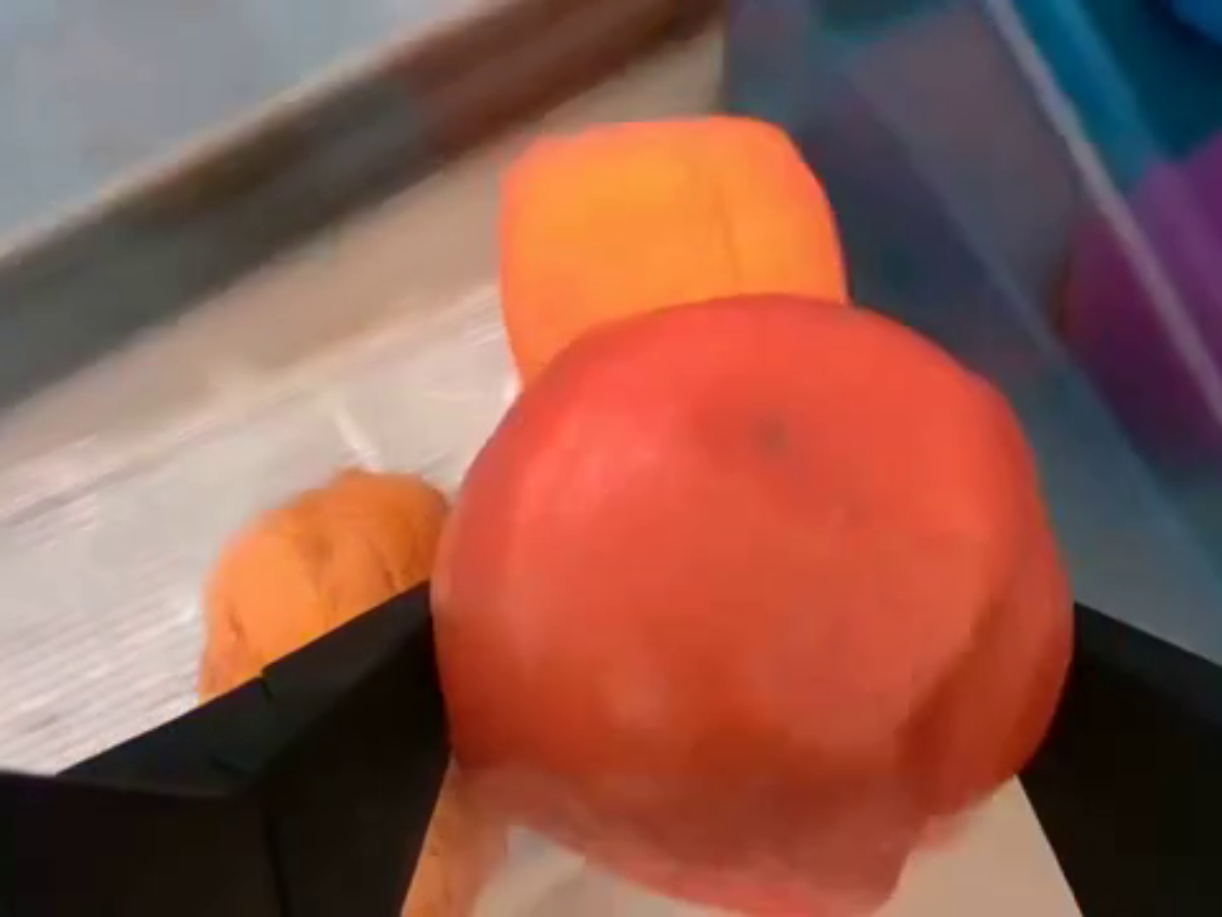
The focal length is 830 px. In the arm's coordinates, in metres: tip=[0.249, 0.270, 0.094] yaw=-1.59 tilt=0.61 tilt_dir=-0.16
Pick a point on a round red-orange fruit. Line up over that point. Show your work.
Round red-orange fruit: at (752, 587)
Where the gripper would land: (709, 610)
Gap right in the image ~ -0.003 m
Gap up in the image ~ -0.002 m
Image right, in the arm's axes = (cos(yaw), sin(yaw)) = (cos(-1.59), sin(-1.59)) = (-0.019, -1.000)
Image up, in the arm's axes = (-sin(yaw), cos(yaw)) = (1.000, -0.019)
Move = gap right * image right + gap up * image up = -0.003 * (-0.019, -1.000) + (-0.002) * (1.000, -0.019) = (-0.002, 0.003) m
Target = tip + move = (0.249, 0.270) + (-0.002, 0.003) = (0.247, 0.273) m
Length of the move = sqrt((-0.002)**2 + 0.003**2) = 0.004 m
Lined up before the move (within 0.02 m)? 0.004 < 0.02, so yes
